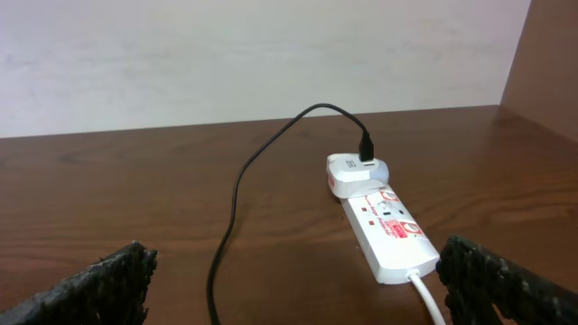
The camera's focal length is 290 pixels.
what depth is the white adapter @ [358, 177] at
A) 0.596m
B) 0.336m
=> B) 0.336m
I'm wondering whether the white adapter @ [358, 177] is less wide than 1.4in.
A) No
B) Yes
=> A) No
